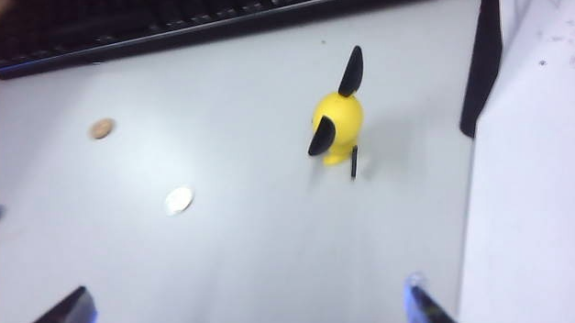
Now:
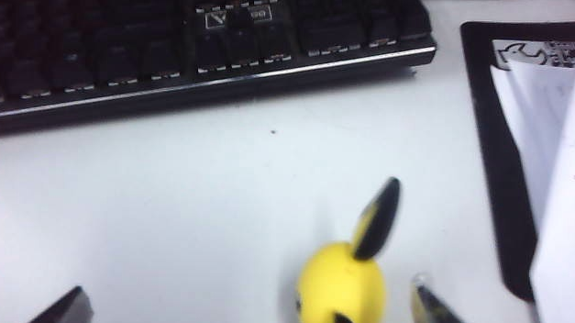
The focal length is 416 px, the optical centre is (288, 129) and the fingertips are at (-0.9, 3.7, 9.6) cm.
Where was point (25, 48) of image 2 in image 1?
out of view
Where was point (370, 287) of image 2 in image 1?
[350, 110]
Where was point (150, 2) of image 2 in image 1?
out of view
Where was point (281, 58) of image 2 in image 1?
out of view
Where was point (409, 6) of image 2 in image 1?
out of view
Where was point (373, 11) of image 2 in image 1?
out of view
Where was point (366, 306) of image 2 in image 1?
[345, 118]
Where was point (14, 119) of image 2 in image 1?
[163, 39]
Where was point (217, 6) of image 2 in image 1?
out of view
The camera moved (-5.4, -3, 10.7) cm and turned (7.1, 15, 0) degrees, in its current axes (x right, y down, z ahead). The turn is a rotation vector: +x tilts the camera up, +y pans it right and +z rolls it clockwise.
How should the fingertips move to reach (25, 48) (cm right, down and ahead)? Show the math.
Same point in image 1: out of view, so can't triangulate
Depth: about 24.3 cm
Right of the camera = (x - centre x) * depth / focal length = (25 - 288) * 24.3 / 416 = -15.4 cm
Down from the camera = (y - centre y) * depth / focal length = (48 - 129) * 24.3 / 416 = -4.7 cm
Offset = (right, down, depth) - fingertips = (-15.4, -4.7, 24.3) - (-0.9, 3.7, 9.6) = (-14.5, -8.4, 14.7) cm
Would closing now pinch that exact spot? no
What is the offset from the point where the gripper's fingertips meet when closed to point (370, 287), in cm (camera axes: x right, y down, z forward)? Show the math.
Same point in image 1: (350, 110)
Lens distortion: small
Corrected for the turn = (350, 110) rotated by (-7.1, -15, 0) degrees = (240, 162)
Shift in x = 240 - 370 = -130 px
Pixels from centre = 240 - 288 = -48 px
Depth = (focal length * move right - pixels from centre * move ahead) / shift = (416 * (-5.4) - (-48) * 10.7) / (-130) = (-2246.4 - (-513.6)) / (-130) = -1732.8 / (-130) = 13.3 cm
Right of the camera = (x - centre x) * depth / focal length = (370 - 288) * 13.3 / 416 = 2.6 cm
Down from the camera = (y - centre y) * depth / focal length = (287 - 129) * 13.3 / 416 = 5.1 cm
Offset = (right, down, depth) - fingertips = (2.6, 5.1, 13.3) - (-0.9, 3.7, 9.6) = (3.5, 1.4, 3.7) cm
Would closing now pinch that exact spot? no
